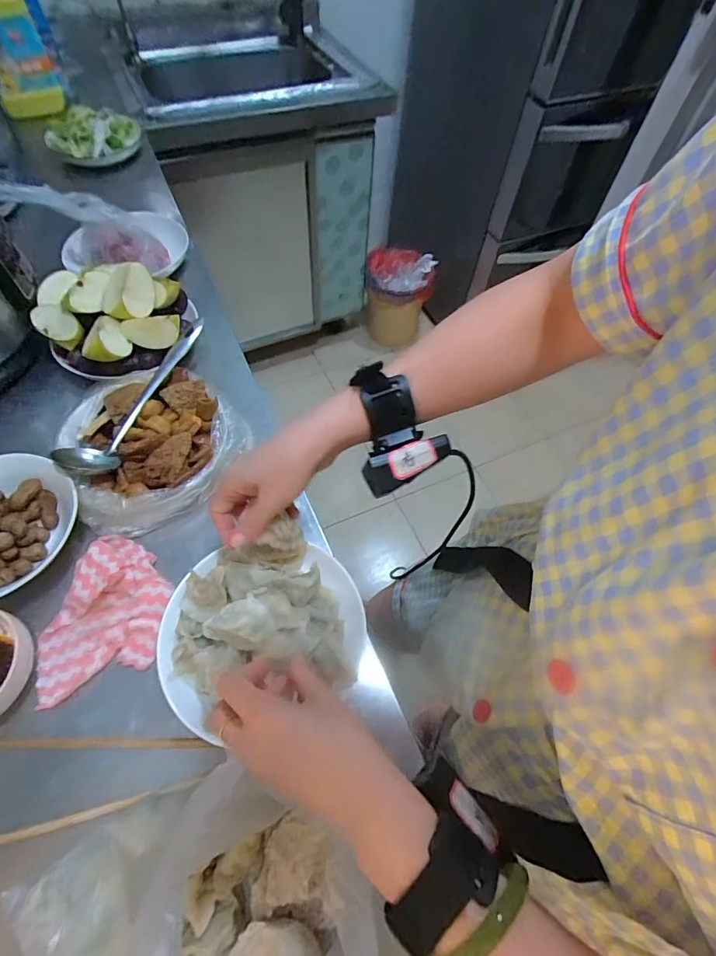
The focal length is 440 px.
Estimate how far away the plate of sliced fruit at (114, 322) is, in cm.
54.0
